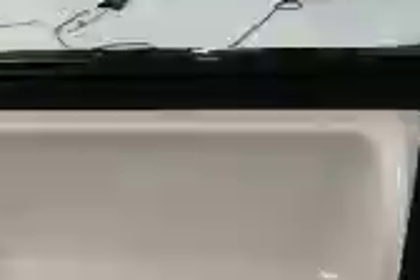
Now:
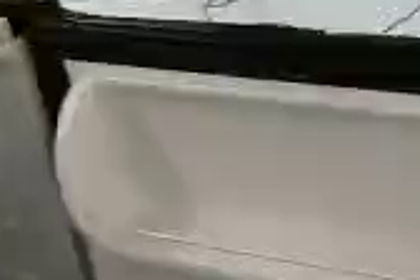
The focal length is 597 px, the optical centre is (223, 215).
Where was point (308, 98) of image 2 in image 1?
[91, 126]
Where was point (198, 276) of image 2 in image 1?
out of view
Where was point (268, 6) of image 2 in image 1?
[124, 25]
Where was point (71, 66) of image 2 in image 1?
out of view
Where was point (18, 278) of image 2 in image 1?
out of view
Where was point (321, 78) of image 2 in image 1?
[101, 103]
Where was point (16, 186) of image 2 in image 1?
out of view
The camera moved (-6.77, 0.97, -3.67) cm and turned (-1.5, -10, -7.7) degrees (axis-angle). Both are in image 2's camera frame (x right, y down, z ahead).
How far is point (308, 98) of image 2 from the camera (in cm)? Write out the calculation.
Match in image 1: (91, 126)
Lens distortion: small
With the camera's turn undone = (91, 126) rotated by (1.5, 10, 7.7) degrees = (210, 102)
Parallax in x = 210 − 308 = -98 px
Pixels from centre = 210 − 223 = -13 px
Depth = (focal length × move right − pixels from centre × move ahead) ÷ parallax = (597 × (-6.77) − (-13) × (-3.67)) ÷ (-98) = (-4041.69 − 47.71) ÷ (-98) = -4089.4 ÷ (-98) = 41.7 cm
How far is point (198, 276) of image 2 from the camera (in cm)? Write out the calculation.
Match in image 1: out of view, so can't triangulate
Depth by eye ≈ 49.9 cm
